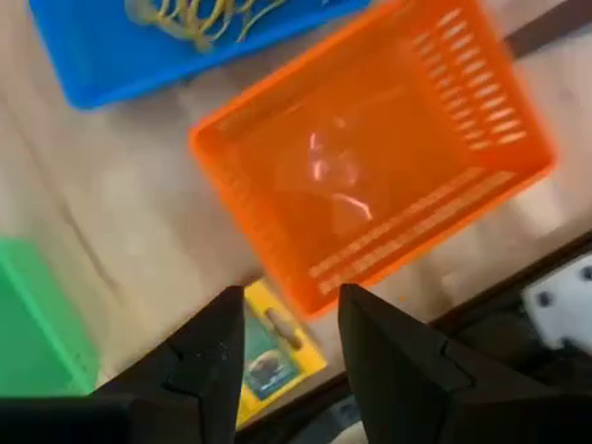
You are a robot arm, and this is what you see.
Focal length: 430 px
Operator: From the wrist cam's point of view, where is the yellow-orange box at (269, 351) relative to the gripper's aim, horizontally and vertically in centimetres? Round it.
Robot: 1 to the left, 11 down
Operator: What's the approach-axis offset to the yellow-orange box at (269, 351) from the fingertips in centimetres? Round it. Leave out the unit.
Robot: 13
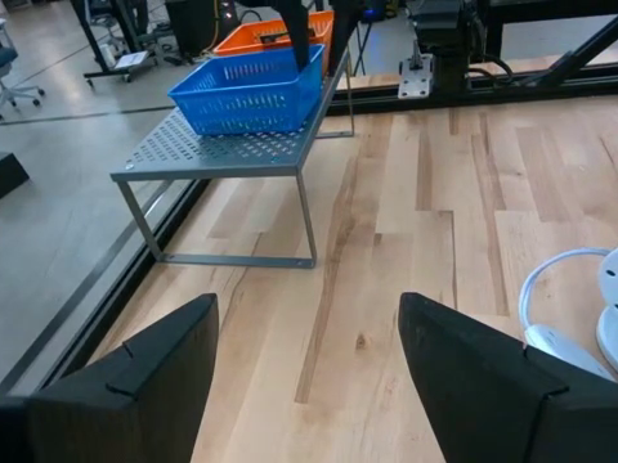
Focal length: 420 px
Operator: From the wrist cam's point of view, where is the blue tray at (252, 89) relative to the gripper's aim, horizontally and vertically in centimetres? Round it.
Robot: 3 to the left, 5 up
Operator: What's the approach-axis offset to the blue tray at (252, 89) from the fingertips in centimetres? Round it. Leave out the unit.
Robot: 35
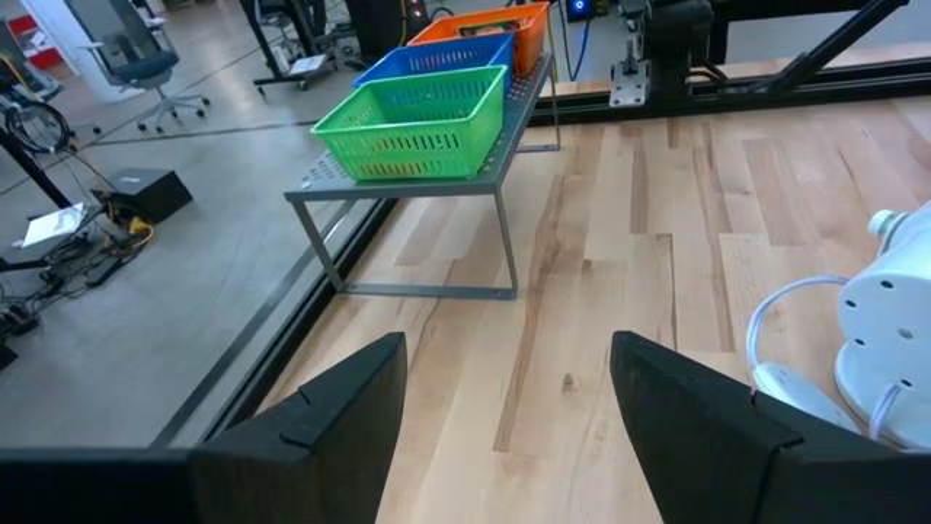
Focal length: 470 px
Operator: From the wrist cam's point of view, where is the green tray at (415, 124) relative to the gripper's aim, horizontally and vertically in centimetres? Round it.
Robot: 5 to the left, 3 up
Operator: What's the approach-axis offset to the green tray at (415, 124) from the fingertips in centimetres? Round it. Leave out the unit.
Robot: 28
